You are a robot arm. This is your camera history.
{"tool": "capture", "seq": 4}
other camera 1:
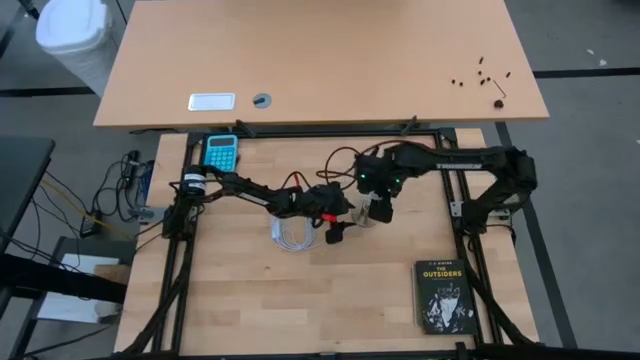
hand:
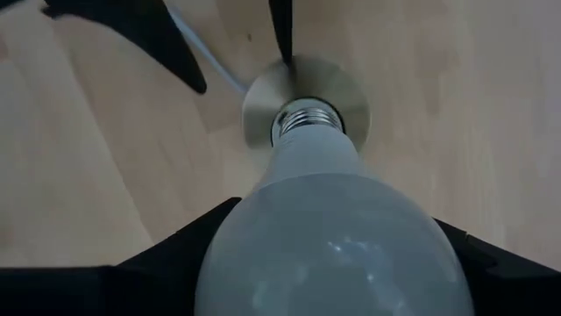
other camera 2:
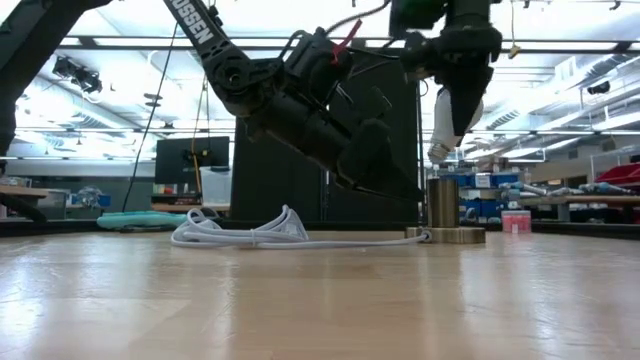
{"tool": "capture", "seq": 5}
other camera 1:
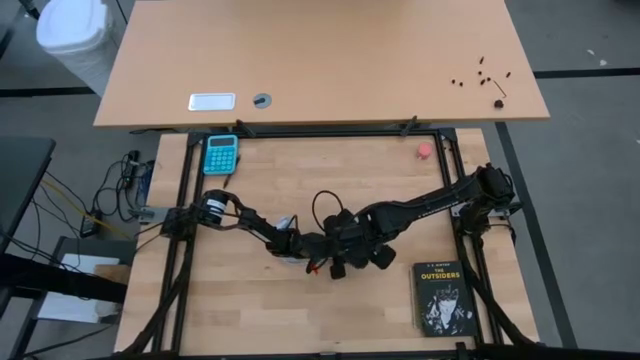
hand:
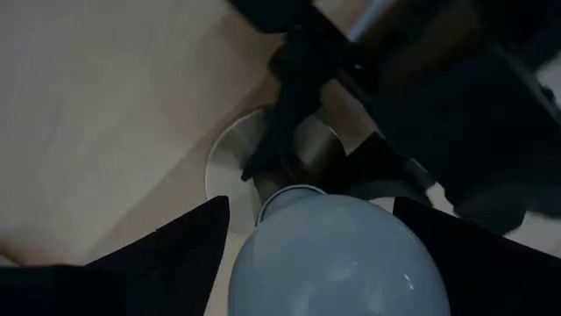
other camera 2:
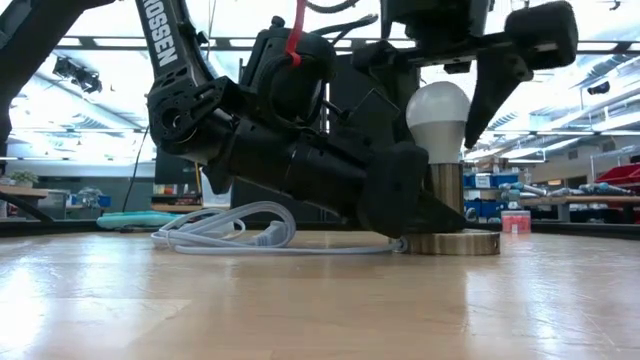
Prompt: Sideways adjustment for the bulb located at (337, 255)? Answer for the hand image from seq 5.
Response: Right: 0.003 m

